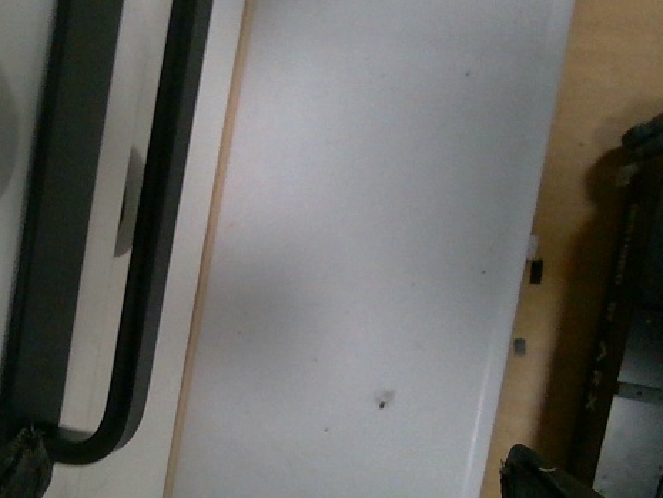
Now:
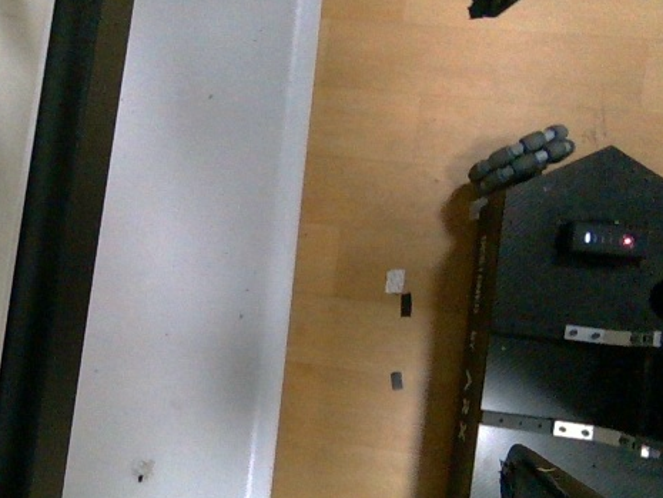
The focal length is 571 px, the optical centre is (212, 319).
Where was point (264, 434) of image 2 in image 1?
[493, 375]
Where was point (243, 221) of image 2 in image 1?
[491, 189]
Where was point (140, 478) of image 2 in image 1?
[381, 405]
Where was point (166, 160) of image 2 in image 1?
[421, 133]
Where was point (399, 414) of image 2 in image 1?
[520, 380]
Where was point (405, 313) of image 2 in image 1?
[535, 280]
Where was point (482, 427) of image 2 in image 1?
[617, 399]
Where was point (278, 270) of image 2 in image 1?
[521, 233]
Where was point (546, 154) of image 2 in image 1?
out of view
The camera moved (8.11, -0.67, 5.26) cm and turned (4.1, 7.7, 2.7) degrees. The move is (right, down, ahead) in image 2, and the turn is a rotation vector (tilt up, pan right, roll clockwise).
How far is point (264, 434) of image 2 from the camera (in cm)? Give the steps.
In image 1: (493, 375)
Lens distortion: small
With the camera's turn undone = (493, 375) rotated by (-4.1, -7.7, -2.7) degrees = (408, 401)
Disparity in x = 408 - 264 = 144 px
Pixels from centre = 408 - 212 = 196 px
Depth = (focal length · move right - pixels from centre · move ahead) / disparity = (571 · 8.11 - 196 · 5.26) / 144 = (4630.81 - 1030.96) / 144 = 3599.85 / 144 = 25.0 cm
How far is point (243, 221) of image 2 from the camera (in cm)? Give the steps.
In image 1: (491, 189)
Lens distortion: small
With the camera's turn undone = (491, 189) rotated by (-4.1, -7.7, -2.7) degrees = (393, 227)
Disparity in x = 393 - 243 = 150 px
Pixels from centre = 393 - 212 = 181 px
Depth = (focal length · move right - pixels from centre · move ahead) / disparity = (571 · 8.11 - 181 · 5.26) / 150 = (4630.81 - 952.06) / 150 = 3678.75 / 150 = 24.5 cm
